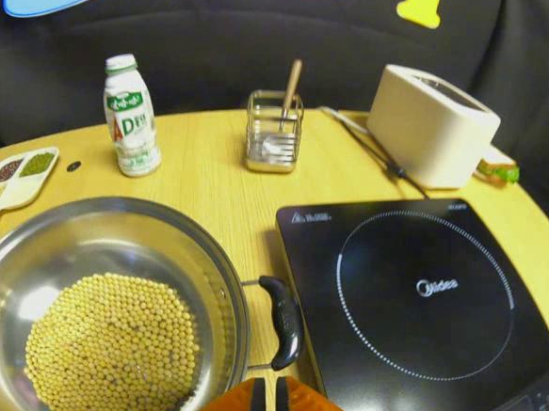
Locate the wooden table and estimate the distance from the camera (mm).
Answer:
[214, 182], 419 mm

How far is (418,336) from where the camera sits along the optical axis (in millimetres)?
196

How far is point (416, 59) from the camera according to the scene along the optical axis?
0.690m

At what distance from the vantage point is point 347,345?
0.192 meters

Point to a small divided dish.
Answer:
(14, 181)

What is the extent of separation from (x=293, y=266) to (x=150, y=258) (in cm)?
14.0

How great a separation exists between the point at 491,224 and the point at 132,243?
49.0cm

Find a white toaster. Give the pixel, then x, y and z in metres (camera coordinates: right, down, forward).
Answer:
(432, 126), at (0.228, -0.138, 0.384)

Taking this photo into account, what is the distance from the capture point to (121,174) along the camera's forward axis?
1.403ft

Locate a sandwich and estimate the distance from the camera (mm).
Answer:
(496, 173), 450 mm

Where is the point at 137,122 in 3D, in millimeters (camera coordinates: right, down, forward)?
(-180, -131, 362)

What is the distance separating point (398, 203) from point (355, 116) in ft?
1.374

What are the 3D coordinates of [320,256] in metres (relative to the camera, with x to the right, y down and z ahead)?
(0.040, 0.049, 0.255)

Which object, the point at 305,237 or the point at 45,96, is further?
the point at 45,96

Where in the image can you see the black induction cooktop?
(421,314)

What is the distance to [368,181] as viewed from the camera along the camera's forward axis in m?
0.446

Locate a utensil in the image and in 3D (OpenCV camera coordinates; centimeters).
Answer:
(275, 145), at (0.2, -10.0, 43.0)

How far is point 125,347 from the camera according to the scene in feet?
0.696

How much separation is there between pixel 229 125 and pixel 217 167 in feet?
0.529

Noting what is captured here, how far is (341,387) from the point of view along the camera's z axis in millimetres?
166

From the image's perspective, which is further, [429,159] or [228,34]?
[228,34]

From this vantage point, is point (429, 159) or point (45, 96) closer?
point (429, 159)

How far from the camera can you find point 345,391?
0.164m
